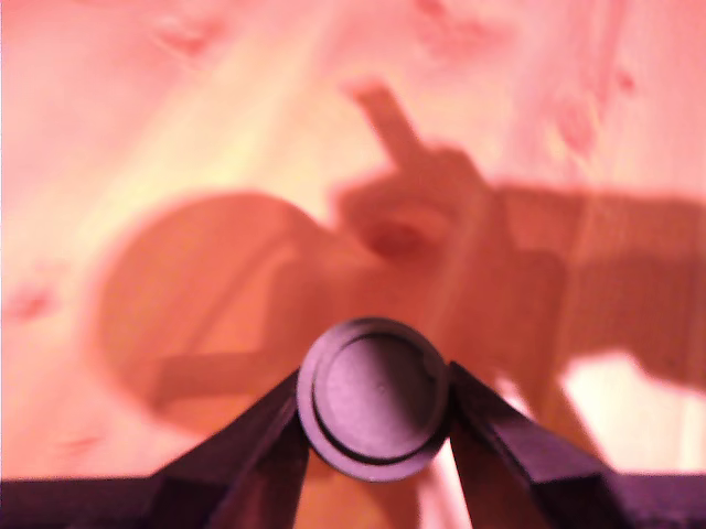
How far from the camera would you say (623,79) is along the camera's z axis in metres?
0.25

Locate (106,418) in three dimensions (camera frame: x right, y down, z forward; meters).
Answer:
(-0.085, 0.048, 0.166)

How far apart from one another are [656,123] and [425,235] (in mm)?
129

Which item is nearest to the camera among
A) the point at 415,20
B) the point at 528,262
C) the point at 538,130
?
the point at 528,262

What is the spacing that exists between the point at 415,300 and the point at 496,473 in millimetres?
102

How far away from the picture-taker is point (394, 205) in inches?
8.20

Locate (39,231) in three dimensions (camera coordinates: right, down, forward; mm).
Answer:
(-127, -17, 195)

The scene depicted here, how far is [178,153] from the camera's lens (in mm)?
215

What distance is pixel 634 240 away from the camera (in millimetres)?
205

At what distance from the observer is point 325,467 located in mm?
162

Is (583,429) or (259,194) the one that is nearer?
(583,429)

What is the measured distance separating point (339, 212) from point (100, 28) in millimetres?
159

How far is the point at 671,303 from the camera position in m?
0.19

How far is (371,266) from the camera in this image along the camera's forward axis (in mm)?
195

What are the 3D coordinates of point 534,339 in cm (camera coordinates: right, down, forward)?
(6.2, 2.4, 18.4)

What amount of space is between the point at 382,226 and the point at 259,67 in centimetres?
10.4

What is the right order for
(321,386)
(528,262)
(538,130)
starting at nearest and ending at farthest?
1. (321,386)
2. (528,262)
3. (538,130)

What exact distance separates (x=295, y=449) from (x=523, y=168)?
0.16 meters

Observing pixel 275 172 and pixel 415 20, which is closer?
pixel 275 172

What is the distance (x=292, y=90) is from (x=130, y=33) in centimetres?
8.8

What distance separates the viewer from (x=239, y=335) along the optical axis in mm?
180

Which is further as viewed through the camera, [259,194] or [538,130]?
[538,130]

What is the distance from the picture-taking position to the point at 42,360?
173 mm
